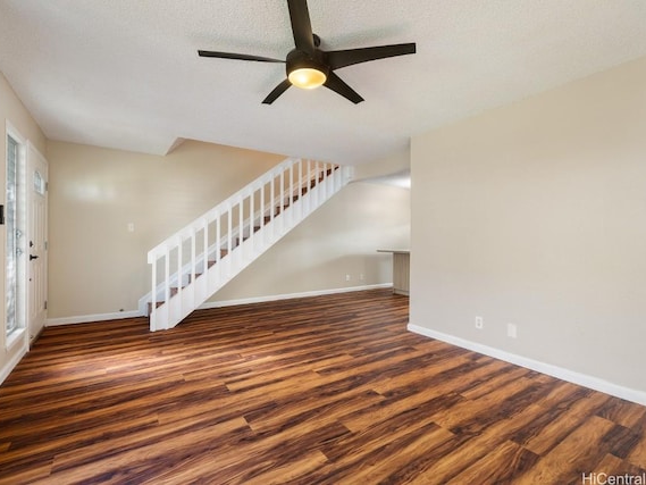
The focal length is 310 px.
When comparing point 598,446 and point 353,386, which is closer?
point 598,446

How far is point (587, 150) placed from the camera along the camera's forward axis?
2.51 m

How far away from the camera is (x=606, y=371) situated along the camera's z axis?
2.42m

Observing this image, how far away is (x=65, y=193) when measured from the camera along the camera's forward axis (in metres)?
4.03

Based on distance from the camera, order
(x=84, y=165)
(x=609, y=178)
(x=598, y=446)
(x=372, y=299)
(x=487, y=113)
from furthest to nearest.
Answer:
(x=372, y=299), (x=84, y=165), (x=487, y=113), (x=609, y=178), (x=598, y=446)

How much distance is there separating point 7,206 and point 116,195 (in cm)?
188

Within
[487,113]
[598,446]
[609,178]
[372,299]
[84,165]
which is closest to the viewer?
[598,446]

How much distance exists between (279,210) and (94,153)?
2.72 meters

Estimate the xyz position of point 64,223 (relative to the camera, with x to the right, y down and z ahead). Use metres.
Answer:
(-3.43, -0.25, 4.03)

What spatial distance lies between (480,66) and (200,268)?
4.23 m

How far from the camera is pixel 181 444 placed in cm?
171

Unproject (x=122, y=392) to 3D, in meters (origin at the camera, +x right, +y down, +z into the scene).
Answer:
(-1.50, 1.11, 2.28)

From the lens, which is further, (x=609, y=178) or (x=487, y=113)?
(x=487, y=113)

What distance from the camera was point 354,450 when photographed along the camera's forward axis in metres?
1.70

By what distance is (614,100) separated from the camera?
2382 millimetres

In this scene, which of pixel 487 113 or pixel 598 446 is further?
pixel 487 113

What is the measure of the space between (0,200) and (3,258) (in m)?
0.45

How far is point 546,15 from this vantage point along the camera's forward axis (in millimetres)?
1797

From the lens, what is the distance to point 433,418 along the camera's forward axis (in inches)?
79.8

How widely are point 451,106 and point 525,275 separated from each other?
66.5 inches

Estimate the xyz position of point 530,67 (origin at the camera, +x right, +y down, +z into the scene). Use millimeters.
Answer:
(1511, -1274, 2341)

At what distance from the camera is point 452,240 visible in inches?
136

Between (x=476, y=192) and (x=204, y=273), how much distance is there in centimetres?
347
